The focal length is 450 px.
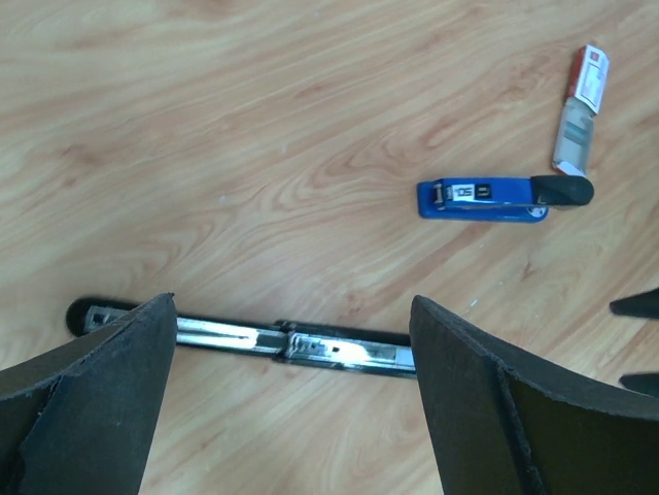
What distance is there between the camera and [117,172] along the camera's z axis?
0.295 m

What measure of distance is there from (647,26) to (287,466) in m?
0.661

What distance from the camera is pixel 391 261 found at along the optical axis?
1.252 feet

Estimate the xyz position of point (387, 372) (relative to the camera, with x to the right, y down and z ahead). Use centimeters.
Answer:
(4.3, 9.5, 34.1)

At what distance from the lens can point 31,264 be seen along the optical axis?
0.266m

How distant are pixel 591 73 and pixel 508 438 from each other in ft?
1.742

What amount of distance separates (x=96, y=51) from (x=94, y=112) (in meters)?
0.045

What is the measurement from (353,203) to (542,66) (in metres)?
0.286

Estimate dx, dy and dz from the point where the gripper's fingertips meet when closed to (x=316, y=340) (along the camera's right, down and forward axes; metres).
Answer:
(0.003, 0.047, 0.165)

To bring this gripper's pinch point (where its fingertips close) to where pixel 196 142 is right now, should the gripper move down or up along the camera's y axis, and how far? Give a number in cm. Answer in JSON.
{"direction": "up", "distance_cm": 9.6}

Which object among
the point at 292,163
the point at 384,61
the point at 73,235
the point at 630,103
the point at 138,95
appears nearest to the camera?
the point at 73,235

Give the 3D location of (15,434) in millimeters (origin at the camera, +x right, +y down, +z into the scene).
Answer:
(-44, 27, 59)

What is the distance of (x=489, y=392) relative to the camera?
0.303ft

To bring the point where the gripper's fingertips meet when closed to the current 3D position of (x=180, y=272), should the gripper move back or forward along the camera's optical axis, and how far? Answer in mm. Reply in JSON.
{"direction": "forward", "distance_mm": 157}

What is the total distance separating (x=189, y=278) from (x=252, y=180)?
88 mm

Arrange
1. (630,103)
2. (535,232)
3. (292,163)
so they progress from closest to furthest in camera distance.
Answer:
(292,163) → (535,232) → (630,103)

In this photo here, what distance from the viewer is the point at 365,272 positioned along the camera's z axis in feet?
1.210

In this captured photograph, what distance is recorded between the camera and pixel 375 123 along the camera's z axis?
39.1cm

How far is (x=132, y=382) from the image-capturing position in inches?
4.10

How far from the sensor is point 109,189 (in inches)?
11.48

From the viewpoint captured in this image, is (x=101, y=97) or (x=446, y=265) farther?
(x=446, y=265)

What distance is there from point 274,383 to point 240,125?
196 millimetres

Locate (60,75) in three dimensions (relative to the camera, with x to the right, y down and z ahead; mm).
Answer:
(-182, -116, 286)

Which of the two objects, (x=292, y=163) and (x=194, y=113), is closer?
(x=194, y=113)

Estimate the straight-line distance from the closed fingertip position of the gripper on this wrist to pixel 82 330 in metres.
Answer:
0.181

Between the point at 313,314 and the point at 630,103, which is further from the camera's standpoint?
the point at 630,103

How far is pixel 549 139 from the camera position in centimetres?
48.2
